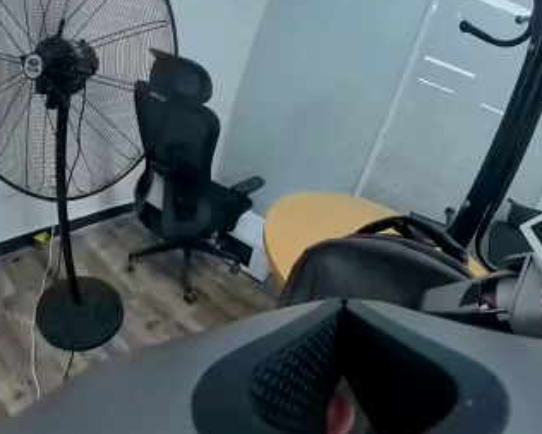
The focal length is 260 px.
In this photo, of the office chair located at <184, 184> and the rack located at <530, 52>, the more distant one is the office chair.
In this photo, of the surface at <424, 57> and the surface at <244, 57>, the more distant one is the surface at <244, 57>.
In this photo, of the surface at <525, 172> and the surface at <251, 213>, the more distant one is the surface at <251, 213>.
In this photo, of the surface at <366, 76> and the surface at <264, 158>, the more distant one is the surface at <264, 158>.
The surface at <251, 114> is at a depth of 6 feet.
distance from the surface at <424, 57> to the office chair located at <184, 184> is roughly 5 feet
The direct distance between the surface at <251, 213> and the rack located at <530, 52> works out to 6 feet.
